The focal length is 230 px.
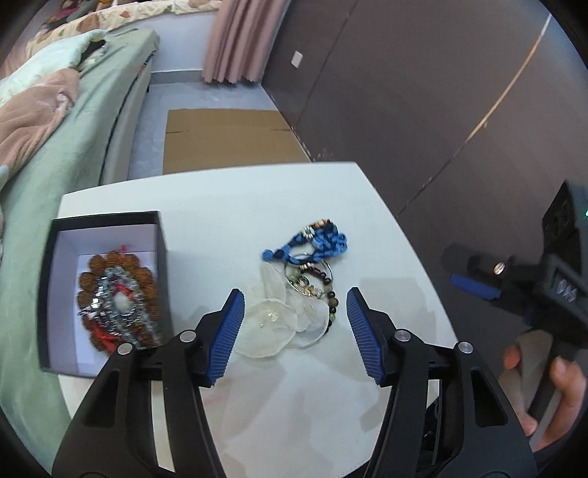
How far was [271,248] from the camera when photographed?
0.232m

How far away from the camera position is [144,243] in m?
0.164

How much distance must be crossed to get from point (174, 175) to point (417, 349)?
277 mm

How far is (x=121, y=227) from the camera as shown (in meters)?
0.140

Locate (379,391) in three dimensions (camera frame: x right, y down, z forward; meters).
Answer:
(0.089, 0.161, 0.181)

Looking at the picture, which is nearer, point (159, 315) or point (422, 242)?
point (159, 315)

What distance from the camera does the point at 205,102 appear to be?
1130 millimetres

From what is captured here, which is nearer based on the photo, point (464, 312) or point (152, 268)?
point (152, 268)

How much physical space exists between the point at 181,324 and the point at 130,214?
3.86 inches

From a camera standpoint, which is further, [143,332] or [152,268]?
[152,268]

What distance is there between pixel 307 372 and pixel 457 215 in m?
0.592

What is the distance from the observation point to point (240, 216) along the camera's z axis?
0.786 ft

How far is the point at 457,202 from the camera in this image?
510 mm

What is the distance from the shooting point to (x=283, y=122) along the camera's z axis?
1.234 metres

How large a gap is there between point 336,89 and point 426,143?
1.649 ft

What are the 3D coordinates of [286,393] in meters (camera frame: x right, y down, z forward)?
(-0.007, 0.134, 0.160)

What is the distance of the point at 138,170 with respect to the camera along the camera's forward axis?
735 millimetres
